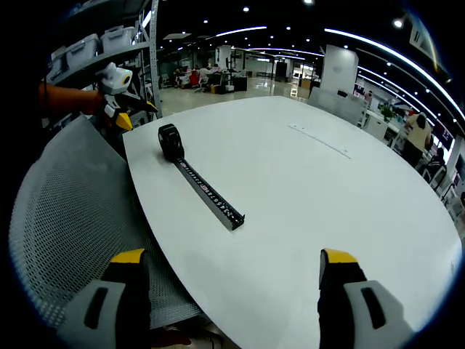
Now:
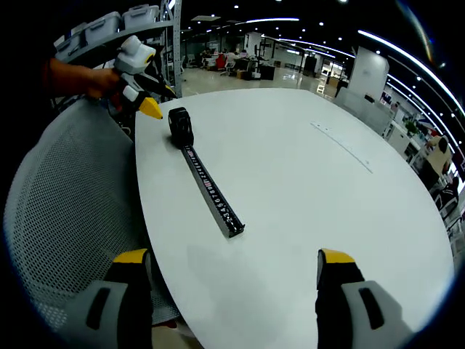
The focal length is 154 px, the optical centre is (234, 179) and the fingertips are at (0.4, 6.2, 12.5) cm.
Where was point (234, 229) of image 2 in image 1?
[236, 221]
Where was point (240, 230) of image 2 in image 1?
[241, 222]
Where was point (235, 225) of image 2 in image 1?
[235, 218]
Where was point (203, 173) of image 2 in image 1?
[198, 180]
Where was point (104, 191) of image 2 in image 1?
[108, 202]
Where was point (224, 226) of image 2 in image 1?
[226, 220]
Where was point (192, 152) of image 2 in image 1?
[184, 163]
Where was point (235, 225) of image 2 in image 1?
[235, 217]
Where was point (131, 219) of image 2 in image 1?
[135, 227]
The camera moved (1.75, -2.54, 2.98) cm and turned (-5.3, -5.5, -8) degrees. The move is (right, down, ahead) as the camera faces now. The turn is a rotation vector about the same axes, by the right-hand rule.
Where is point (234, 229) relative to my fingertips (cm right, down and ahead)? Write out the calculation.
In image 1: (236, 221)
Lens distortion: small
With the camera's turn undone = (236, 221) rotated by (5.3, 5.5, 8) degrees = (246, 207)
Parallax in y = 207 − 229 = -22 px
Pixels from centre = 207 − 179 = 28 px
Depth = (focal length × move down − pixels from centre × move ahead) ÷ parallax = (154 × (-2.54) − 28 × 2.98) ÷ (-22) = (-391.16 − 83.44) ÷ (-22) = -474.6 ÷ (-22) = 21.6 cm
Right of the camera = (x − centre x) × depth ÷ focal length = (234 − 234) × 21.6 ÷ 154 = 0.0 cm
Down from the camera = (y − centre y) × depth ÷ focal length = (229 − 179) × 21.6 ÷ 154 = 7.0 cm
Offset = (right, down, depth) − fingertips = (0.0, 7.0, 21.6) − (0.4, 6.2, 12.5) = (-0.4, 0.8, 9.1) cm
Between the fingers? no
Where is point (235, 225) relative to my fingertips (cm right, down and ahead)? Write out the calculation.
In image 1: (235, 218)
Lens distortion: small
With the camera's turn undone = (235, 218) rotated by (5.3, 5.5, 8) degrees = (245, 204)
Parallax in y = 204 − 225 = -21 px
Pixels from centre = 204 − 179 = 25 px
Depth = (focal length × move down − pixels from centre × move ahead) ÷ parallax = (154 × (-2.54) − 25 × 2.98) ÷ (-21) = (-391.16 − 74.5) ÷ (-21) = -465.66 ÷ (-21) = 22.2 cm
Right of the camera ≈ 0.0 cm
Down from the camera ≈ 6.8 cm
Offset = (right, down, depth) − fingertips = (0.0, 6.8, 22.2) − (0.4, 6.2, 12.5) = (-0.4, 0.6, 9.7) cm
Between the fingers? no
